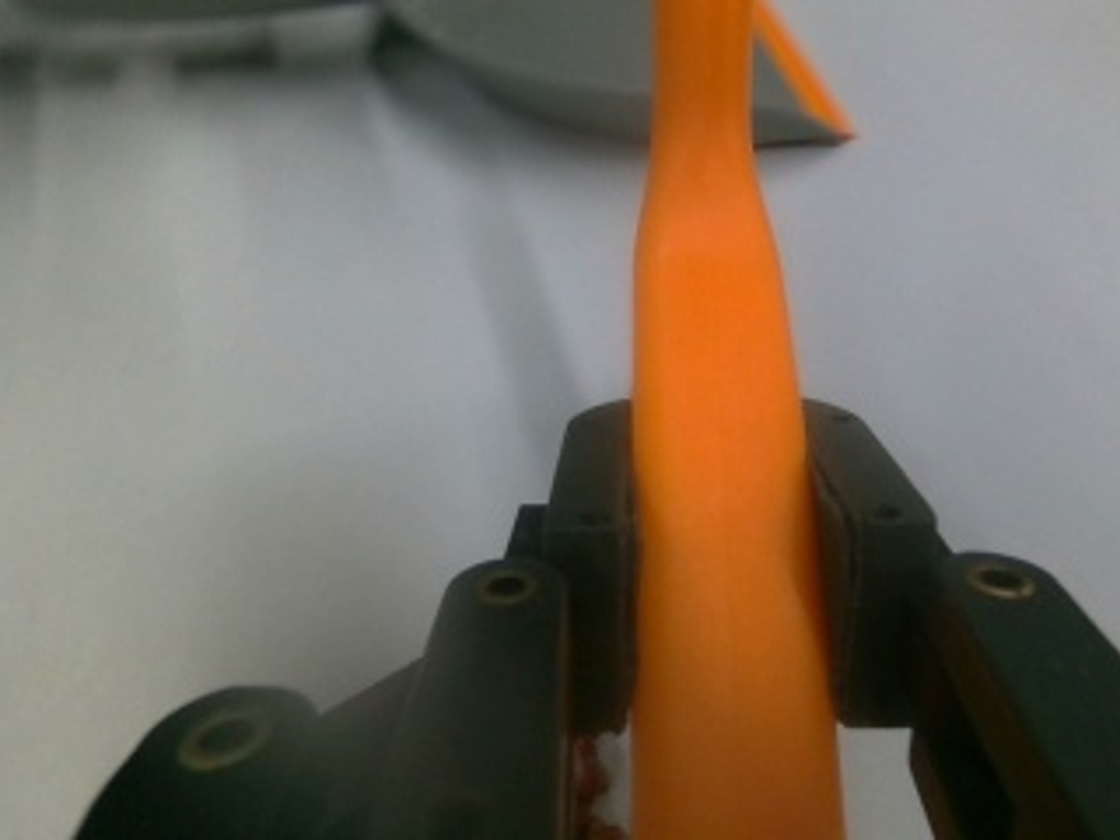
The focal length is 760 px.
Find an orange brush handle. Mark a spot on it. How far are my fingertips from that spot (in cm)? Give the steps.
Where the fingertips would meet: at (702, 462), depth ~ 11.2 cm
Orange brush handle: at (733, 712), depth ~ 7.6 cm
Forward = object depth - fingertip depth = 7.6 - 11.2 = -3.6 cm
Right of the fingertips ~ 0.0 cm
Down from the fingertips ~ 2.3 cm
Total distance = sqrt(forward**2 + right**2 + down**2) = sqrt((-3.6)**2 + 0.0**2 + 2.3**2) = 4.3 cm
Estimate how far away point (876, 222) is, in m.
0.24
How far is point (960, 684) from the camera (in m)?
0.06
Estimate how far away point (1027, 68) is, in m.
0.29
